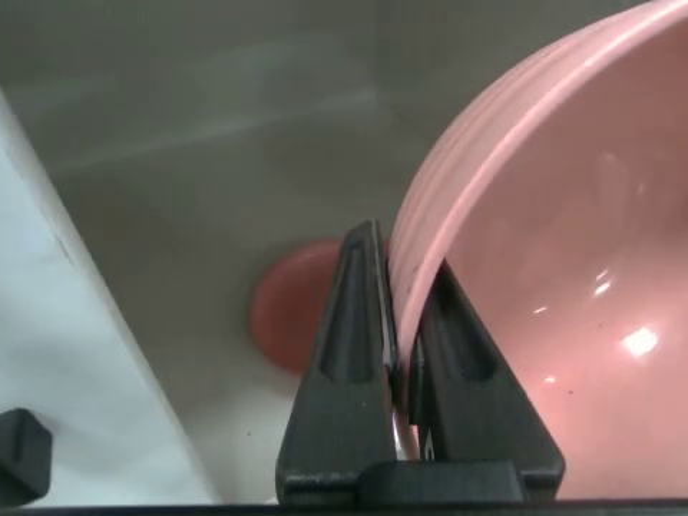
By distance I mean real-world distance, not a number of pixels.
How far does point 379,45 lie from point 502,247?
0.635m

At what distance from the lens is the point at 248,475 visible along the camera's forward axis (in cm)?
30.7

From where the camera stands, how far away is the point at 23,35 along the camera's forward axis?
49.6 cm

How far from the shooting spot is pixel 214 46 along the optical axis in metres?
0.603

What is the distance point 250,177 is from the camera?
561mm

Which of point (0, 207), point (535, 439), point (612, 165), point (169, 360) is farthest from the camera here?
point (169, 360)

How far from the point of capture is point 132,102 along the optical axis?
0.585 m

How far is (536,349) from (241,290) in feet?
1.020

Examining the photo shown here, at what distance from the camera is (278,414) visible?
1.111ft

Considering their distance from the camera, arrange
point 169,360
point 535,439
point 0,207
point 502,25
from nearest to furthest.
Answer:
point 535,439, point 0,207, point 169,360, point 502,25

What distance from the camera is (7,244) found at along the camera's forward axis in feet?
0.396

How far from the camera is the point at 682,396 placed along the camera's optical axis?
5.84 inches

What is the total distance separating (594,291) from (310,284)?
0.277m

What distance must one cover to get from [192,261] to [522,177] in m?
0.373

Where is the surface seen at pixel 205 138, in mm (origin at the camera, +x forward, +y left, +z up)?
(613, 180, 155)

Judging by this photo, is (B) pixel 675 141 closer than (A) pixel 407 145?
Yes

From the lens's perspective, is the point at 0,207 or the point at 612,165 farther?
the point at 612,165

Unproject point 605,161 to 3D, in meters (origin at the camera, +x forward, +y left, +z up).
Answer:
(0.136, -0.077, 0.028)

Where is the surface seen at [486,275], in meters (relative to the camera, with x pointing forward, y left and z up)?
(0.146, -0.045, -0.006)

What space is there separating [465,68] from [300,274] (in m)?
0.314

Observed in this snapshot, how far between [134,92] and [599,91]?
1.917ft

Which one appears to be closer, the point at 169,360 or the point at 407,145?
the point at 169,360

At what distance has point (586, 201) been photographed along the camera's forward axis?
0.144m
